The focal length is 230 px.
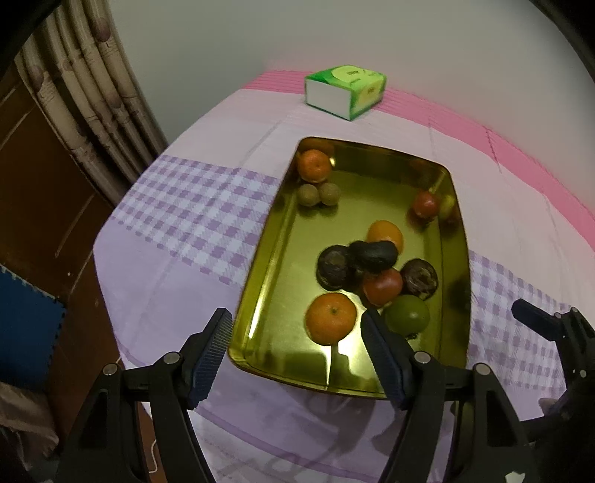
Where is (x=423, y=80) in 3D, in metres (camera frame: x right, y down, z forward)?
(0.284, -0.384, 0.341)

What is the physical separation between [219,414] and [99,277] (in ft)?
0.76

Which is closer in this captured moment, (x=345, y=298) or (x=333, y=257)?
(x=345, y=298)

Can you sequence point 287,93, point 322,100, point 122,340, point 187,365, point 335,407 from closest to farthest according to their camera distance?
point 187,365
point 335,407
point 122,340
point 322,100
point 287,93

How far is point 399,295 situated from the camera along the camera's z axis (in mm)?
178

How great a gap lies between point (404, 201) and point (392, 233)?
0.249 ft

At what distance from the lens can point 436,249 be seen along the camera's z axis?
0.703 feet

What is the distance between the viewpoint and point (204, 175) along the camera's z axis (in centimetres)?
28.2

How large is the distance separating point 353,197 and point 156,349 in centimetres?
26.5

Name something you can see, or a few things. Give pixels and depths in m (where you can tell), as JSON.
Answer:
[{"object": "green fruit", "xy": [407, 318], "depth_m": 0.157}, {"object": "green tissue box", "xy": [344, 91], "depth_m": 0.285}, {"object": "gold tray", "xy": [268, 260]}]

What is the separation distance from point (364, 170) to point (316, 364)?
217 mm

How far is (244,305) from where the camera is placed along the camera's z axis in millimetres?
161

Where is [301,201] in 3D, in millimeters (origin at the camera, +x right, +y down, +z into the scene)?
(5, -52, 233)

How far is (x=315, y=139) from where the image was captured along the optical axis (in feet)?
0.75

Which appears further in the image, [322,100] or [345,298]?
[322,100]

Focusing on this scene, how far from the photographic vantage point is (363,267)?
0.16 metres

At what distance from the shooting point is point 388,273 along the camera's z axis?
0.575ft

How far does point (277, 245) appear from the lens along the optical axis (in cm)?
22.1
